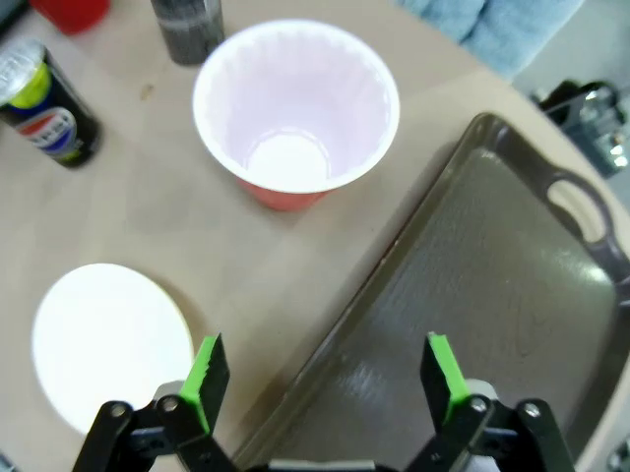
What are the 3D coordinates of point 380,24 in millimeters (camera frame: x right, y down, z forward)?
(58, -211, 295)

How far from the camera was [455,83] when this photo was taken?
11.59 inches

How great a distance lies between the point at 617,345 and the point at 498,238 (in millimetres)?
188

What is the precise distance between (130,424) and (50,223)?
0.756 ft

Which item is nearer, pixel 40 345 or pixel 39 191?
pixel 40 345

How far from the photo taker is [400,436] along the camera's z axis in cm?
23.7

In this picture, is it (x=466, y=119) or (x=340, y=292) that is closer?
(x=340, y=292)

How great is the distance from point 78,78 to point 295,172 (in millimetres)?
225

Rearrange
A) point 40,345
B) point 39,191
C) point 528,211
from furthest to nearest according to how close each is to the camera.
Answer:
point 528,211 → point 39,191 → point 40,345

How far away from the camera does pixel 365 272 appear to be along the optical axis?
0.839 ft

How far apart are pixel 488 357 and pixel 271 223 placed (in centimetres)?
19.9

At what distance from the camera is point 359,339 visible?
0.801 feet

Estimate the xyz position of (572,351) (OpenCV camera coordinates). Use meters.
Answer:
(0.236, 0.101, 0.265)

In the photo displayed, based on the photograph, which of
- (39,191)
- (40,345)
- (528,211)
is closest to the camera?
(40,345)

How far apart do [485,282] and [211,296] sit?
0.685 feet

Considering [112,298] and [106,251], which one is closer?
[112,298]

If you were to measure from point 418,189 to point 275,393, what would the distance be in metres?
0.188

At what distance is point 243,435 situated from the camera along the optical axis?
0.745 feet

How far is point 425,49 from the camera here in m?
0.297

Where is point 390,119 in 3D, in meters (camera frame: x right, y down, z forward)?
(0.034, -0.061, 0.166)

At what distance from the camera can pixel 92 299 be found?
0.661ft

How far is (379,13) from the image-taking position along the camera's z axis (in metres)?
0.297

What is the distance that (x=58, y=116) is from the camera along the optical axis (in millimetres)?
174
